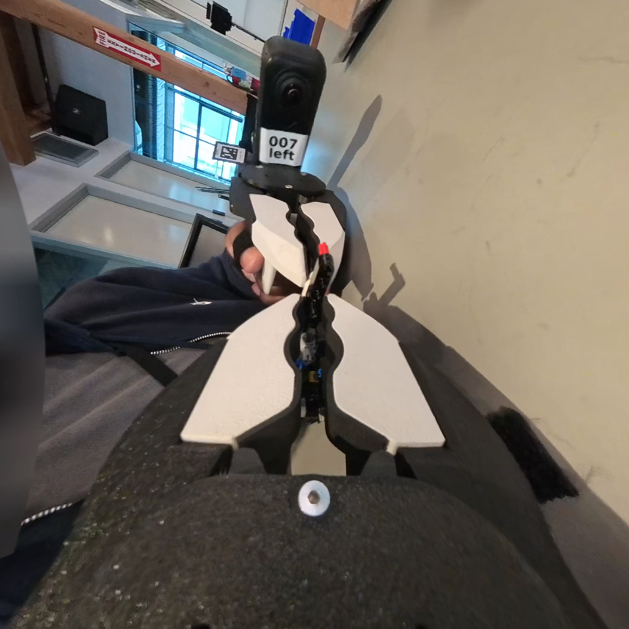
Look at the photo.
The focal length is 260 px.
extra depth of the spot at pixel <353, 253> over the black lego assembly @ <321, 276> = 87 millimetres
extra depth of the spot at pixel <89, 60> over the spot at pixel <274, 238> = 2909 millimetres
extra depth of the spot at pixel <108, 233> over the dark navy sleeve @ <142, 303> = 2217 millimetres
